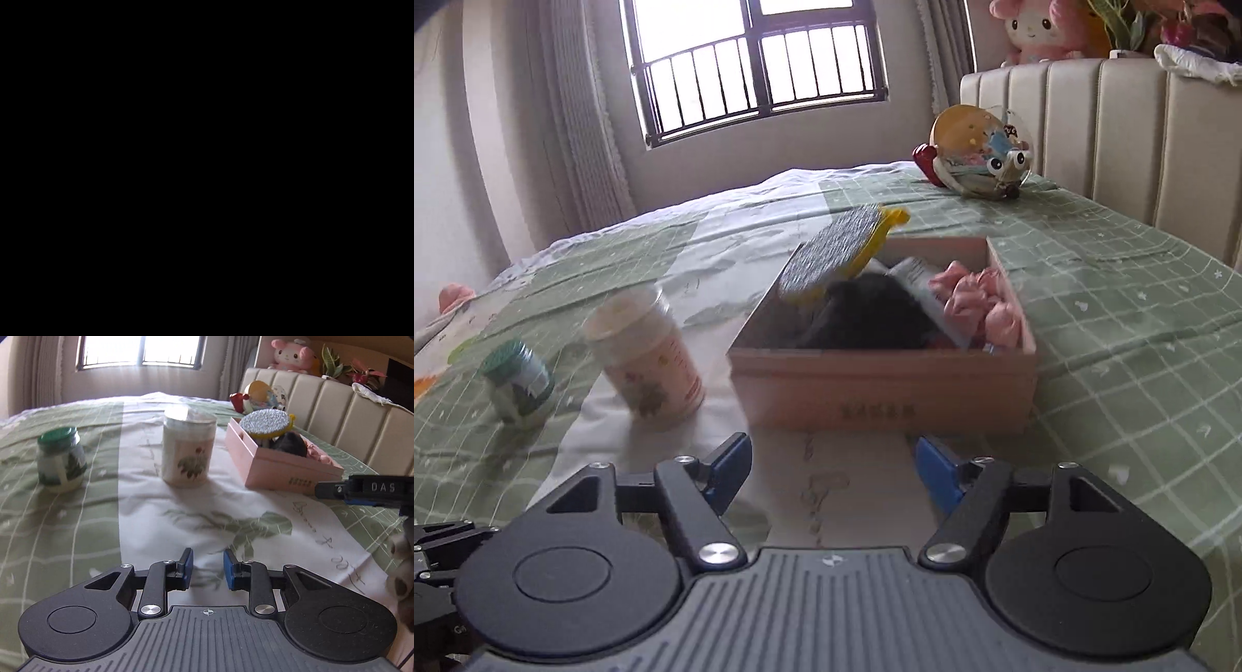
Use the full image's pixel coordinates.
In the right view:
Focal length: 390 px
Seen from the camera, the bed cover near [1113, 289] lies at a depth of 355 millimeters.
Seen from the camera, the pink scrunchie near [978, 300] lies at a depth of 263 millimeters.
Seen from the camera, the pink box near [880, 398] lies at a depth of 237 millimeters.
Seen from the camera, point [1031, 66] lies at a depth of 694 millimeters.
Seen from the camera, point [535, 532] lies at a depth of 49 millimeters.
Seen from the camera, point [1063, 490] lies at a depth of 70 millimeters.
